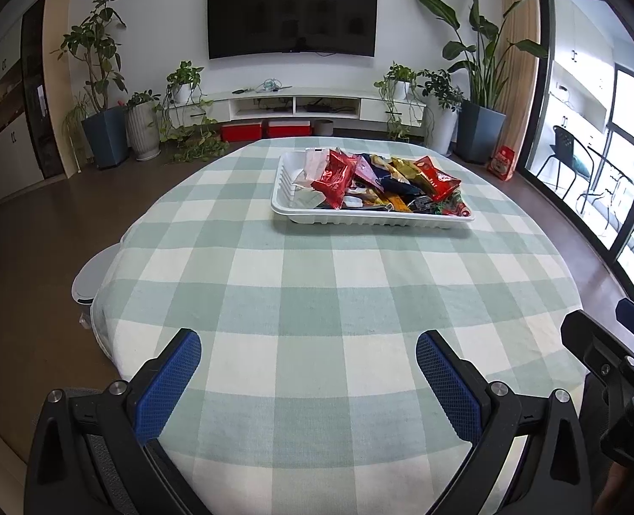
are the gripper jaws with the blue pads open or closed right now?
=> They're open, with nothing held between them.
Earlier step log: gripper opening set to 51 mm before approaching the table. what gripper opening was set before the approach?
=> 51 mm
distance camera the spot seen at (91, 278)
(in centimeters) Just the number.
=> 45.3
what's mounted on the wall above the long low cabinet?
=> a black TV
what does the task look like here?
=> probably picking or sorting snack packets
Compute the depth of the white tray seen at (312, 217) in camera coordinates. (in centimeters) Just the number.
=> 31.3
